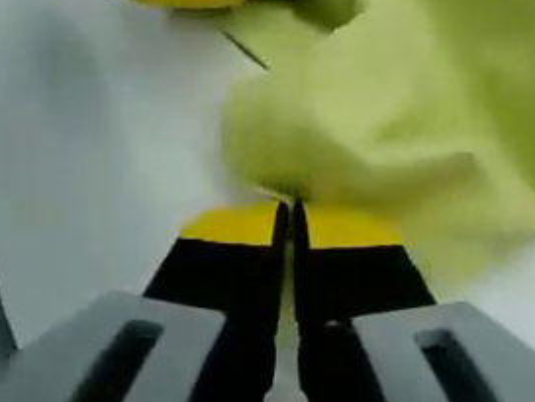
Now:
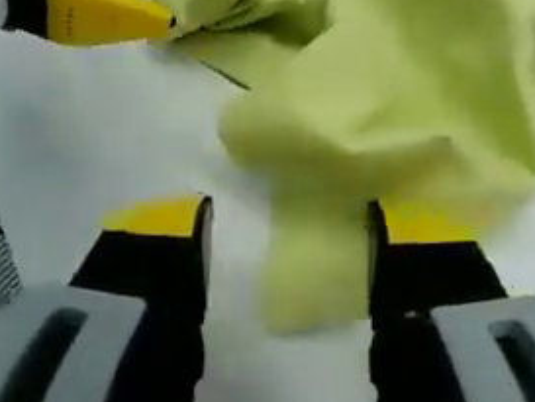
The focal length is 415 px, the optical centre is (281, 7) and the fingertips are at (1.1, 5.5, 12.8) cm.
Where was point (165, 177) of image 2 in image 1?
[165, 152]
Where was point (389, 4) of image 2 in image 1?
out of view
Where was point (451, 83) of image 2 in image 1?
[483, 93]
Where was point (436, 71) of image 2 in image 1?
[468, 77]
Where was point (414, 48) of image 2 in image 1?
[446, 46]
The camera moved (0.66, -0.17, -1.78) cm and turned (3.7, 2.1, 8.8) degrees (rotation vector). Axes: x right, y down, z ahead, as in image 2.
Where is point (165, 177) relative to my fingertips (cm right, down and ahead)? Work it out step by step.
Same point in image 1: (165, 152)
Lens distortion: too large to triangulate
Depth ≈ 16.2 cm
Right of the camera ≈ -5.0 cm
Down from the camera ≈ 7.3 cm
Offset = (right, down, depth) - fingertips = (-5.0, 7.3, 16.2) - (1.1, 5.5, 12.8) = (-6.1, 1.8, 3.4) cm
Is that point where the fingertips would close? no
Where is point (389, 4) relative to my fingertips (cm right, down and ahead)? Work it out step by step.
Same point in image 1: out of view, so can't triangulate
Depth ≈ 16.8 cm
Right of the camera = (x - centre x) · depth / focal length = (389 - 281) · 16.8 / 415 = 4.4 cm
Down from the camera = (y - centre y) · depth / focal length = (4 - 7) · 16.8 / 415 = -0.1 cm
Offset = (right, down, depth) - fingertips = (4.4, -0.1, 16.8) - (1.1, 5.5, 12.8) = (3.3, -5.6, 4.0) cm
Is that point where the fingertips would close? no
